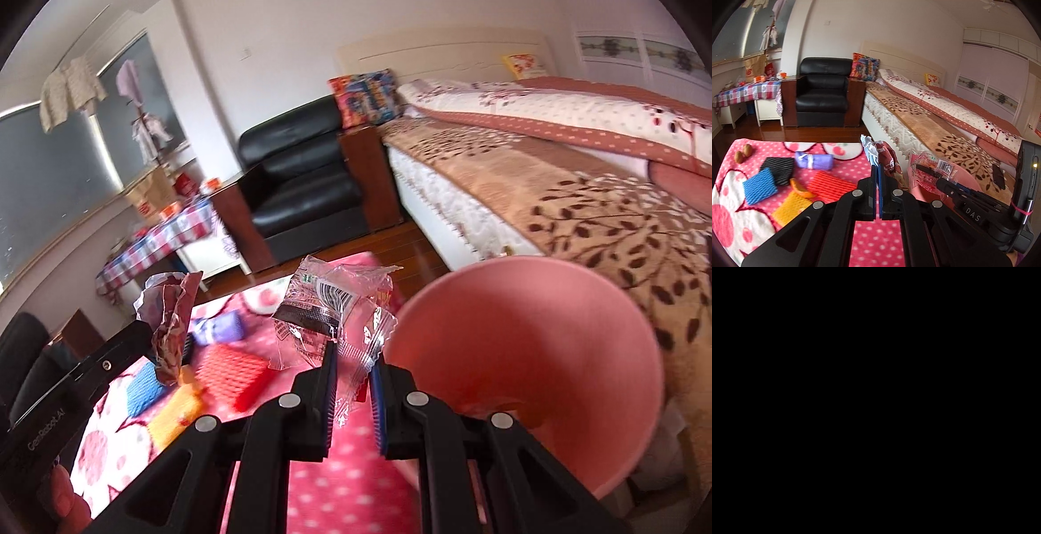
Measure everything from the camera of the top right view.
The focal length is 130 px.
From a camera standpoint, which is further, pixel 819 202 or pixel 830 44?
pixel 830 44

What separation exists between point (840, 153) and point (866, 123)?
3.334 ft

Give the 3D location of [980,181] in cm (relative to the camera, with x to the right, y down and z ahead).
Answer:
(35.6, 15.9, 30.4)

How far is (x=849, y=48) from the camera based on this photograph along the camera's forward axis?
1523mm

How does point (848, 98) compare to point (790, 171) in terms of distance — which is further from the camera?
point (848, 98)

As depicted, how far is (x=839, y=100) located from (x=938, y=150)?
3.576ft

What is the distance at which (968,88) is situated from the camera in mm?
2186

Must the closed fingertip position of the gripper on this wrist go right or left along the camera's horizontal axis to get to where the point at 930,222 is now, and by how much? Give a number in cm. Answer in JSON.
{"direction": "right", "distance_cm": 3.3}

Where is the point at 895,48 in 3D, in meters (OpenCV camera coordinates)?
(0.296, -1.396, 1.663)

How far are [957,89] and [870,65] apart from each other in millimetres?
2256

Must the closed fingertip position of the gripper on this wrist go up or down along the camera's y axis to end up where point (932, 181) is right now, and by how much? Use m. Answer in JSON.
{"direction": "down", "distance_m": 0.038}

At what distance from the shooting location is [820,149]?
1.049 ft

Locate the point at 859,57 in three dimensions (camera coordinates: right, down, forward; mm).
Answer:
(-237, -1057, 1473)

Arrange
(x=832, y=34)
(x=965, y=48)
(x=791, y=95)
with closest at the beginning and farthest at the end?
(x=791, y=95)
(x=832, y=34)
(x=965, y=48)

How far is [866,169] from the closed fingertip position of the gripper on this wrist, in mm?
186

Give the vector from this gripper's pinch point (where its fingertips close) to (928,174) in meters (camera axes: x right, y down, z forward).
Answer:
(0.081, 0.027, 0.051)

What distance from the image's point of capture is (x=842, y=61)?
4.871 ft

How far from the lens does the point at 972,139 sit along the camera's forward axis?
54.9 centimetres

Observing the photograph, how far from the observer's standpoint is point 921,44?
177.9cm

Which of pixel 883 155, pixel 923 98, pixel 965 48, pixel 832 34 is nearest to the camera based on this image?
pixel 883 155

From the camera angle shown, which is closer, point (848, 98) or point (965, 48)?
point (848, 98)

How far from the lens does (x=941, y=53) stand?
6.468 feet

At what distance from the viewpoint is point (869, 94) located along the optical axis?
1241 mm

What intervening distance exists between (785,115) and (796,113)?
0.484ft

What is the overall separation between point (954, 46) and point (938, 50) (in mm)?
643

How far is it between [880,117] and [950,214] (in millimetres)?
964

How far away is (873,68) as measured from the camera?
62.76 inches
